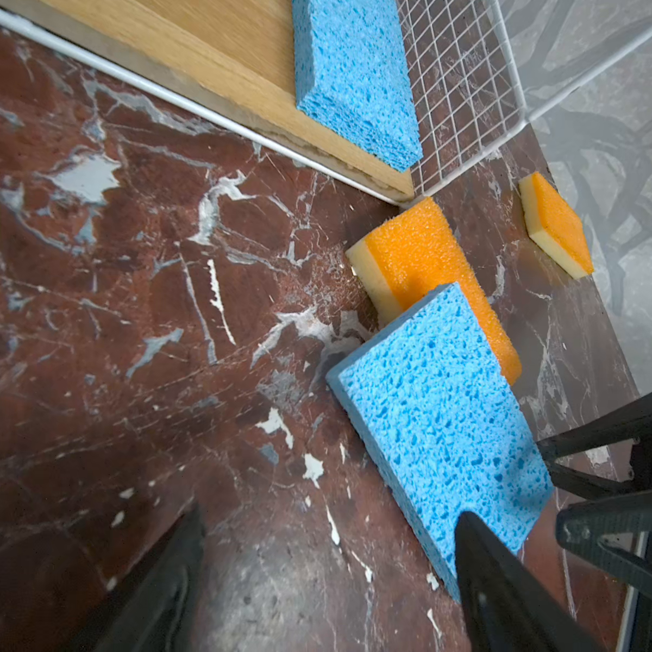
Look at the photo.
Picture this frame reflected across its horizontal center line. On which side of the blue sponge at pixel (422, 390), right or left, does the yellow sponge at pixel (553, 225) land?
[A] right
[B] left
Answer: [A]
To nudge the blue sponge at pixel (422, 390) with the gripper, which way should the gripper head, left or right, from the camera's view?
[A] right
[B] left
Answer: [A]
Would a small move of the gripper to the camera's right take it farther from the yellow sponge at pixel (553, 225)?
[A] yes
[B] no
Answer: [B]
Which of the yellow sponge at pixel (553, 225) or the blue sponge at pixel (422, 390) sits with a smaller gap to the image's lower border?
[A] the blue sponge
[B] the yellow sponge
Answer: [A]
